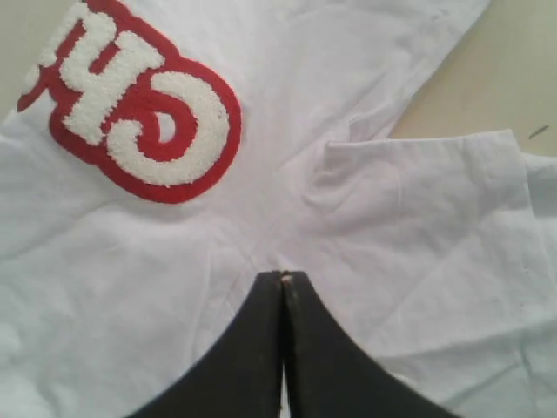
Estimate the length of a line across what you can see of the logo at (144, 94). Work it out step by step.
Real size ≈ 9.4 cm
Edges: (92, 164), (178, 50)
Apparent size = √((178 − 92)² + (164 − 50)²) = 143 px
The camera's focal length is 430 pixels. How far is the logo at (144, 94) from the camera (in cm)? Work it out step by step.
Depth = focal length × real size ÷ apparent size = 430 × 9.4 ÷ 143 = 28.3 cm
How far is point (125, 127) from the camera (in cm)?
28.4
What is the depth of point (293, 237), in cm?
26.1
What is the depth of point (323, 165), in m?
0.264
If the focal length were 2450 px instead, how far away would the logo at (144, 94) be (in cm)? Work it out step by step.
Depth = focal length × real size ÷ apparent size = 2450 × 9.4 ÷ 143 = 161.0 cm
